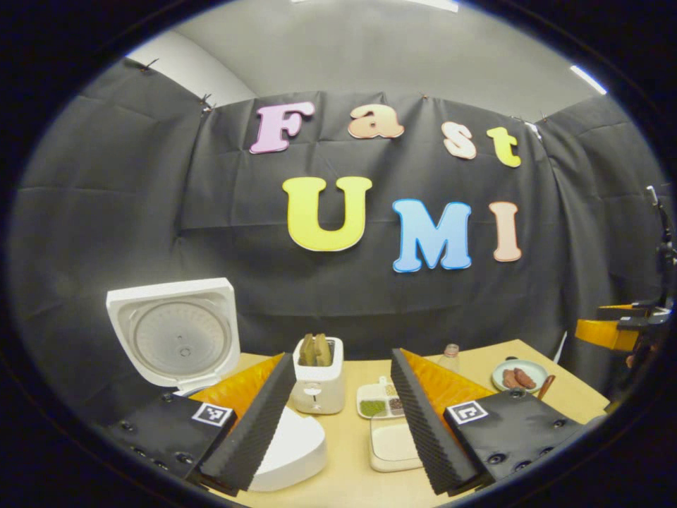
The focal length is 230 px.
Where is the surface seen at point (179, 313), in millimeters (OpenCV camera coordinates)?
(-299, 125, 331)

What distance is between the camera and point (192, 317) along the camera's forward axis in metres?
0.354

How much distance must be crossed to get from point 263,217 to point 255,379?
0.866m

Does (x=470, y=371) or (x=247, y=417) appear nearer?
(x=247, y=417)

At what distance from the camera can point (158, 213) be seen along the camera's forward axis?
74.2cm

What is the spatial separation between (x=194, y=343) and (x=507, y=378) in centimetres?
87.9

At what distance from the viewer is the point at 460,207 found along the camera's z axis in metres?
0.859

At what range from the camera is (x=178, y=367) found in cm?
33.6

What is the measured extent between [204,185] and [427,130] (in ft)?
3.562

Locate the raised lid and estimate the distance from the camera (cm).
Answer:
[173,332], 32.6 cm

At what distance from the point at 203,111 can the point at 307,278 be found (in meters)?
1.239

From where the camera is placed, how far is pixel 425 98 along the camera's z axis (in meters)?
0.829

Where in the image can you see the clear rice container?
[395,444]

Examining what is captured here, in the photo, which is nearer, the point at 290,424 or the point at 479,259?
the point at 290,424

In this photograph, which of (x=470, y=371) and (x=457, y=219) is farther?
(x=457, y=219)

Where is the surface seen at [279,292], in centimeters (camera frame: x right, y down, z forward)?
(-24.3, 17.9, 89.2)

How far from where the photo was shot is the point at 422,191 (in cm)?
87.4

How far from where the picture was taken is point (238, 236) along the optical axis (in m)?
0.884

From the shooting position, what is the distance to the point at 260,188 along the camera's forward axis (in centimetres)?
88.4
